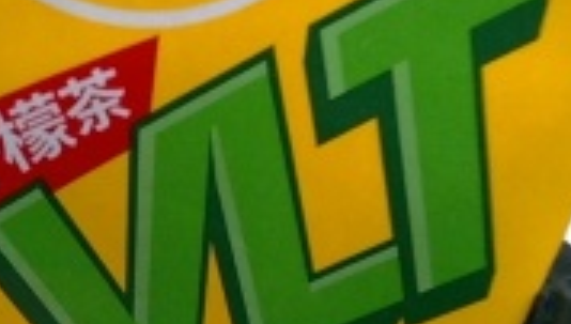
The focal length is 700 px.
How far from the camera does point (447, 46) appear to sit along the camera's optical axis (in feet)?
0.215

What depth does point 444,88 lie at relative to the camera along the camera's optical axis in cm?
6.7

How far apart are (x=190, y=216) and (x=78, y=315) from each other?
1.6cm

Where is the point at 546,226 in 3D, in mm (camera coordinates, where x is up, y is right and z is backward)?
(-7, 25, -76)

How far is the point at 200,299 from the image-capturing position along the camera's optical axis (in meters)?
0.071

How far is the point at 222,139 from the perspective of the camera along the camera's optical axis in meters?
0.064

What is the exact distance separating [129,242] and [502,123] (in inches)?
1.43

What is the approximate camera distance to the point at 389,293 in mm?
76

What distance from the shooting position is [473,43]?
6.6cm

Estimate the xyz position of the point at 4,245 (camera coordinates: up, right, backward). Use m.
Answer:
(-0.008, -0.027, -0.064)

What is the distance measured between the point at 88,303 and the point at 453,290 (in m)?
0.038

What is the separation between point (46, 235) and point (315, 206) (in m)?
0.026

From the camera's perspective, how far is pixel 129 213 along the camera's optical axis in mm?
65

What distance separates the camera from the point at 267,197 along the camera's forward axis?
68 millimetres

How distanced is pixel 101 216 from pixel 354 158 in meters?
0.024

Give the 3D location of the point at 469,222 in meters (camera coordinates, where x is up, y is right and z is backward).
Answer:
(-0.006, 0.018, -0.074)

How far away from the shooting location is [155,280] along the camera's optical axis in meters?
0.069
